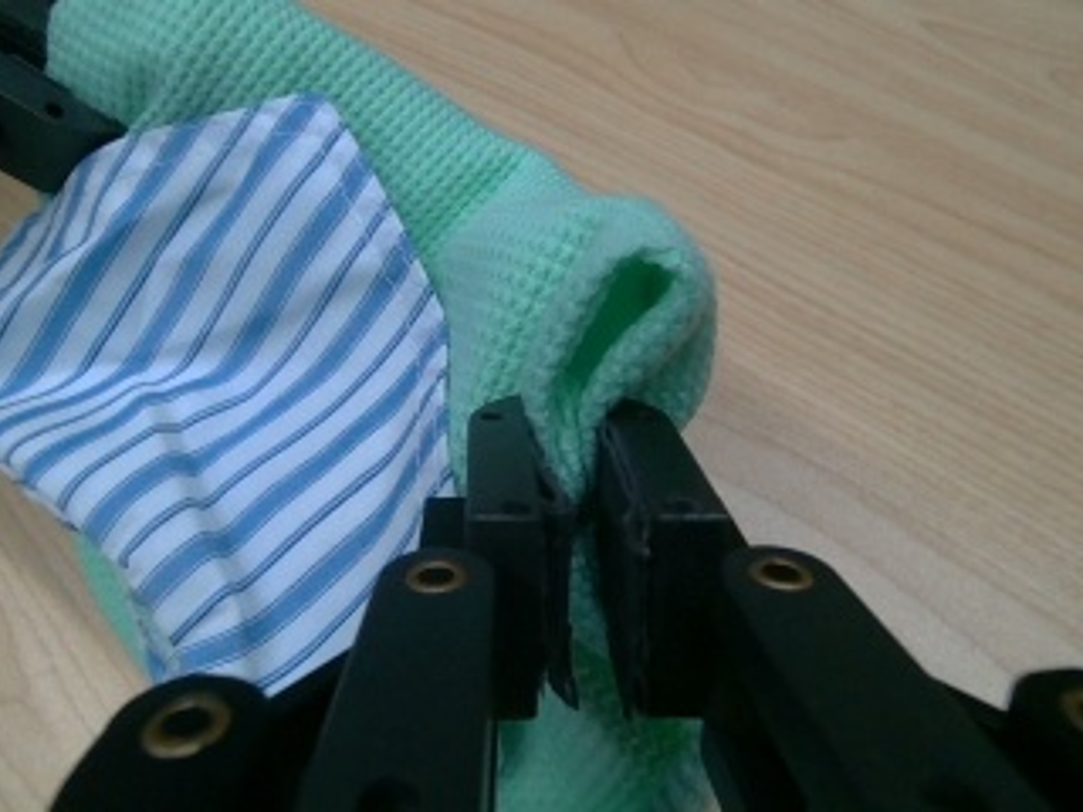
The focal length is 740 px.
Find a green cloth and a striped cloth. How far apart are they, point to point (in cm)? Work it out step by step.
Green cloth: pixel (566, 272), depth: about 9.5 cm
Striped cloth: pixel (184, 363), depth: about 14.0 cm
Gap in the image plane: about 6.9 cm
Depth gap = 14.0 - 9.5 = 4.5 cm
Straight-line distance = sqrt(gap in the image plane^2 + depth gap^2) = sqrt(6.9^2 + 4.5^2) = 8.2 cm
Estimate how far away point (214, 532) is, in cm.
11.4
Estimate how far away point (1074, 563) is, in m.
0.143
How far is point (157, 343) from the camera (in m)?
0.139
